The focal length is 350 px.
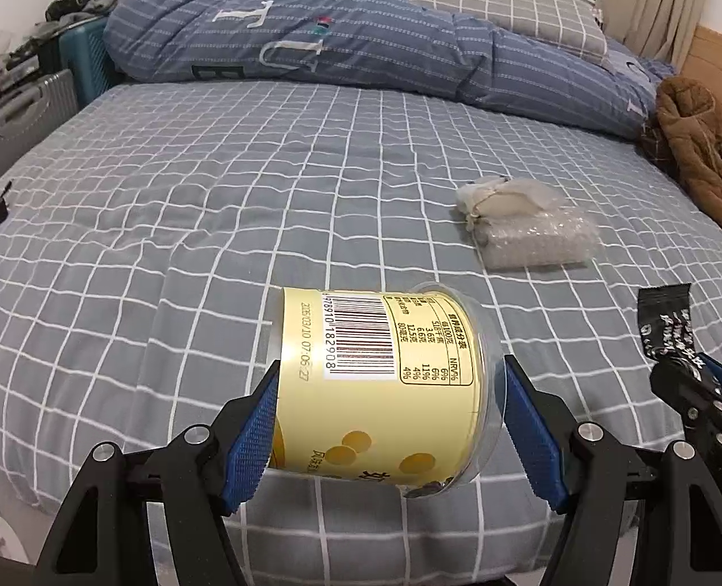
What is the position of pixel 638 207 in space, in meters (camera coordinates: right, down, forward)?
(0.495, -0.151, 0.469)

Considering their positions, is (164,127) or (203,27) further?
(203,27)

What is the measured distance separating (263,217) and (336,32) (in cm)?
57.1

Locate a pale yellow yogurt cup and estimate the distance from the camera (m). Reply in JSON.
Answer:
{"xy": [378, 384], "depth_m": 0.091}

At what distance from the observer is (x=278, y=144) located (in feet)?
1.543

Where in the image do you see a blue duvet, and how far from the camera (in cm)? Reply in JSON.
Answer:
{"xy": [367, 49], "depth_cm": 63.5}

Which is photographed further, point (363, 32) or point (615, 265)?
point (363, 32)

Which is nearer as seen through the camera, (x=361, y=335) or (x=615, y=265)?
(x=361, y=335)

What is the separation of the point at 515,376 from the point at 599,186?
1.974 feet

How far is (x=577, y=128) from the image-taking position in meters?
0.762

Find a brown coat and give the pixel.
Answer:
(720,174)

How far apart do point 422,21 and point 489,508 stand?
0.852 m

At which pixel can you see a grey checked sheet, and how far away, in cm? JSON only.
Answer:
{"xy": [225, 202], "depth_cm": 35.4}

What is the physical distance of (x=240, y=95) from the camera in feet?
2.119

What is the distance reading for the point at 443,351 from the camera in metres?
0.094

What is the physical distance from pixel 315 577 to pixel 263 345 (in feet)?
0.531

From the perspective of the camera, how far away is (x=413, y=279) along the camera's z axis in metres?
0.305

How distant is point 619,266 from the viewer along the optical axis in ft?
1.138

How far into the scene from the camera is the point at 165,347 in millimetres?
223

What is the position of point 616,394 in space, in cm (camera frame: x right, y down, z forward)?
(20.5, 8.6, 22.0)

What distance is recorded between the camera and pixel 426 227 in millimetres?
354
